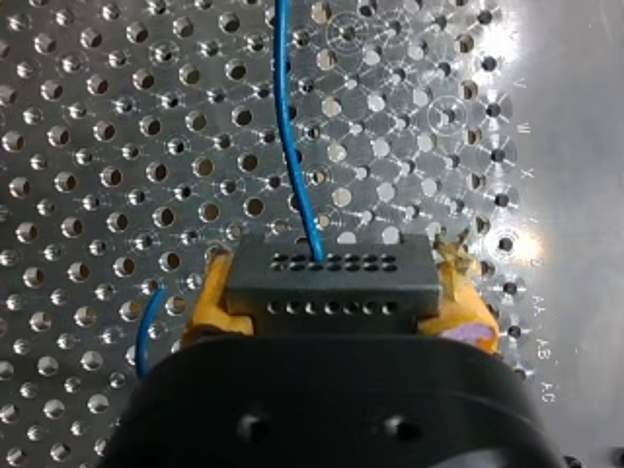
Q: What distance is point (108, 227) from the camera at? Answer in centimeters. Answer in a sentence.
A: I'd estimate 26.3 centimetres.
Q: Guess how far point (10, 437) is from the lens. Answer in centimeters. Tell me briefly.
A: Roughly 26.9 centimetres.
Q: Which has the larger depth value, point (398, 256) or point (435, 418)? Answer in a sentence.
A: Point (398, 256) is farther.
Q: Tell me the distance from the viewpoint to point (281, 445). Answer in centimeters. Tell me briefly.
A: Roughly 7.1 centimetres.
